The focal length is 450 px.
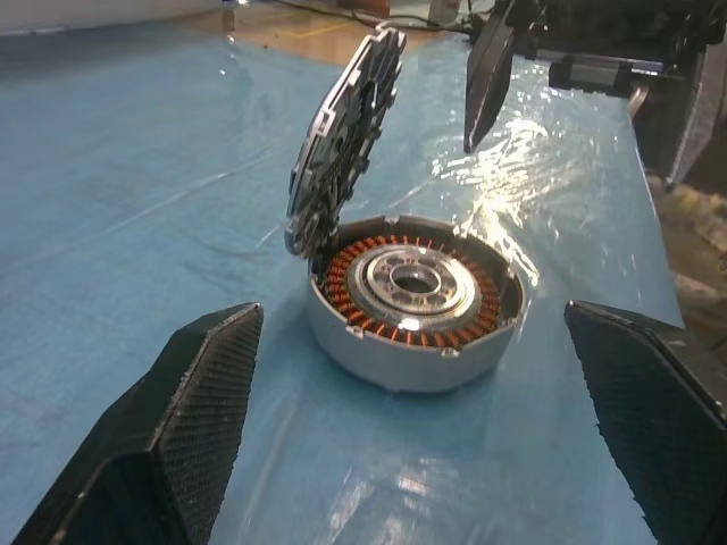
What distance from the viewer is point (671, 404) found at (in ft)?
0.223

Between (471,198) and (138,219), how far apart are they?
0.227 metres

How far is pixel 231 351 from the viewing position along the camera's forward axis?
0.274 feet

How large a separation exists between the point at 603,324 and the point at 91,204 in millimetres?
285

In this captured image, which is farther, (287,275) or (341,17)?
(341,17)

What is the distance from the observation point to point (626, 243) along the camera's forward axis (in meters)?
0.310

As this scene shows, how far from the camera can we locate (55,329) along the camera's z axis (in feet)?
0.614

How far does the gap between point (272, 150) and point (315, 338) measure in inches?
8.37

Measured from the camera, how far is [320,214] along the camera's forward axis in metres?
0.180

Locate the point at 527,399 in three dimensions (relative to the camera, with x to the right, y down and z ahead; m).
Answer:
(0.068, 0.051, 0.187)

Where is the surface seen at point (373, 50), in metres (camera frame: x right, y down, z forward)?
(0.002, -0.080, 0.155)

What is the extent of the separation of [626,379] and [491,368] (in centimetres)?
12.1

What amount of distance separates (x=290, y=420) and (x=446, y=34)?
0.959m

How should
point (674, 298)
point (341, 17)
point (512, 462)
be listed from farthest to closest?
1. point (341, 17)
2. point (674, 298)
3. point (512, 462)

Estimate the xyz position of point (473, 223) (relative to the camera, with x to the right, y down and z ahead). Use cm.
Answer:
(7.2, -3.7, 30.3)

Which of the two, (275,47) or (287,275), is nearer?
(287,275)

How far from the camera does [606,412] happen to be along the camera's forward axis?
3.39 inches

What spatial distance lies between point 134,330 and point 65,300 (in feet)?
0.136

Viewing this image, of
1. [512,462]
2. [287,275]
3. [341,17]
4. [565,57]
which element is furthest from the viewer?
[341,17]

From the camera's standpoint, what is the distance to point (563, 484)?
159mm

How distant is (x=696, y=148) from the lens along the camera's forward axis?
138mm

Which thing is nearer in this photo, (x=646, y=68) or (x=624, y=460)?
(x=624, y=460)

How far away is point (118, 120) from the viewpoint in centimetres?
37.4
